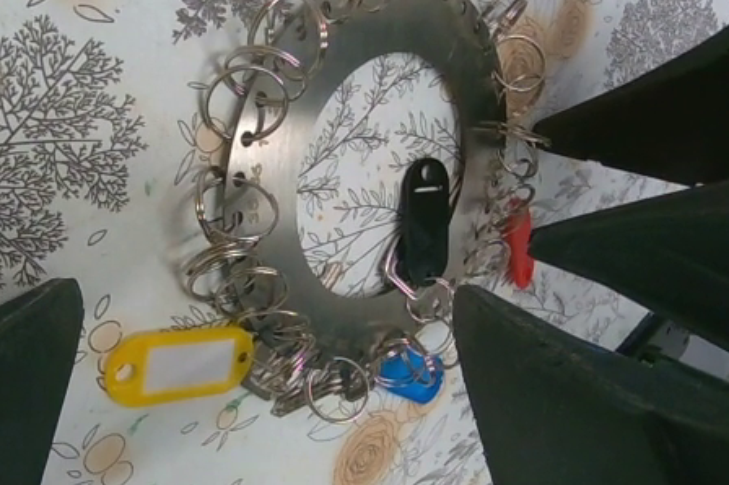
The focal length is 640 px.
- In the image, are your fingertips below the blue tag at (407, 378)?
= no
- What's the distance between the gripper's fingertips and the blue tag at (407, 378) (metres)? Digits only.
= 0.135
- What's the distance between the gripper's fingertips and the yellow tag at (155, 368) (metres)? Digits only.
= 0.051
